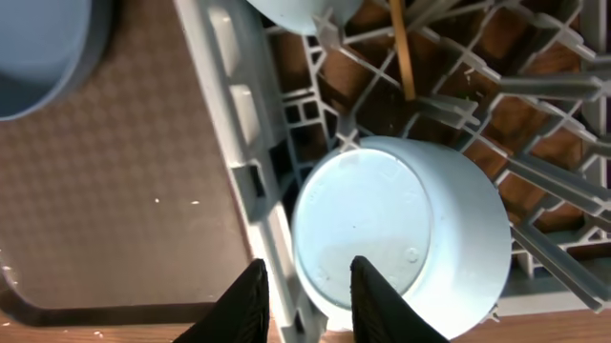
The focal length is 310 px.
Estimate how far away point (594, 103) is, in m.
0.19
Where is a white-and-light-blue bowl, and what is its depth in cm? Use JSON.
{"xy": [383, 229], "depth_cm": 14.4}
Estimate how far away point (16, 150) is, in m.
0.28
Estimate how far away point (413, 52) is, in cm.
20.9
